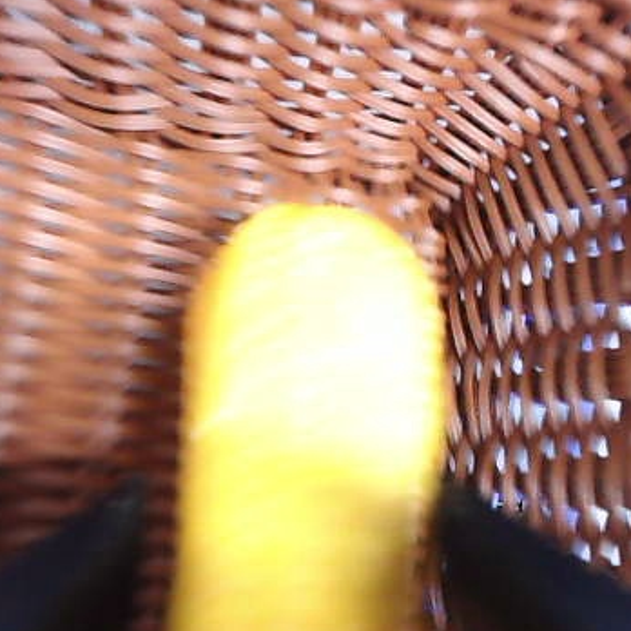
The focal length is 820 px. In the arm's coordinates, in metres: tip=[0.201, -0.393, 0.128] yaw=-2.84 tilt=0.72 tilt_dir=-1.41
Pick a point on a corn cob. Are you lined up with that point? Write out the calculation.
Corn cob: pixel (303, 461)
Where the gripper would land if it went straight down: (290, 501)
Gap right in the image ≈ -0.001 m
Gap up in the image ≈ 0.003 m
Image right, in the arm's axes = (cos(yaw), sin(yaw)) = (cos(-2.84), sin(-2.84)) = (-0.955, -0.297)
Image up, in the arm's axes = (-sin(yaw), cos(yaw)) = (0.297, -0.955)
Move = gap right * image right + gap up * image up = -0.001 * (-0.955, -0.297) + 0.003 * (0.297, -0.955) = (0.002, -0.003) m
Goal = tip + move = (0.201, -0.393) + (0.002, -0.003) = (0.203, -0.396) m
Distance to move = sqrt(0.002^2 + (-0.003)^2) = 0.004 m
Lined up (within 0.02 m)? 0.004 < 0.02, so yes
